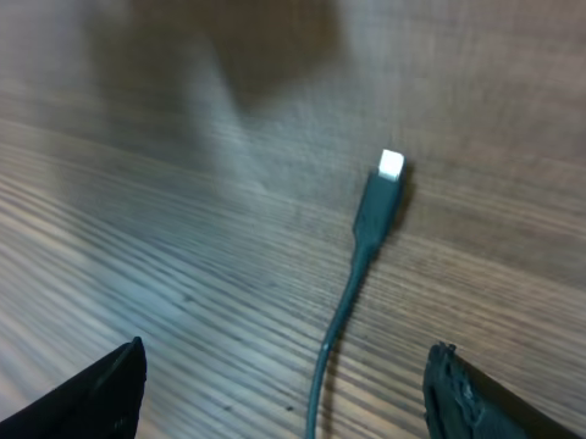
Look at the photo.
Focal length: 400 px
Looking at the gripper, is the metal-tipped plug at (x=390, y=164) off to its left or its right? In the photo, the metal-tipped plug at (x=390, y=164) is found to the right of the gripper.
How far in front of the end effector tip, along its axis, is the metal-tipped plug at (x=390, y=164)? Projected onto the approach axis, the distance from the fingertips to the metal-tipped plug at (x=390, y=164) comes to 5.6 cm.
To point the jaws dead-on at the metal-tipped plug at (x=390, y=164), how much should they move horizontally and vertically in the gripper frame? In the end effector's frame, pointing the fingers straight at the metal-tipped plug at (x=390, y=164) calls for a shift of 3.4 cm right and 3.3 cm up.
